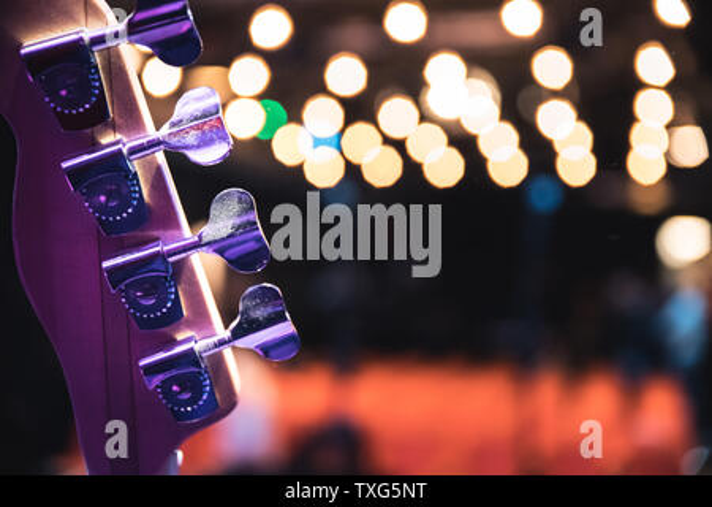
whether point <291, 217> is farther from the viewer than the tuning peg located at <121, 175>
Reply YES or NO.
YES
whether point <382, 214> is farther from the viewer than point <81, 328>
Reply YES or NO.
YES
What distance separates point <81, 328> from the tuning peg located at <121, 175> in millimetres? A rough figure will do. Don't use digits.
seventy-one millimetres
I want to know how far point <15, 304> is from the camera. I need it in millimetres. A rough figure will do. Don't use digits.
five hundred fifteen millimetres
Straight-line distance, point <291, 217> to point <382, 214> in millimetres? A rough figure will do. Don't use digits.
forty-three millimetres
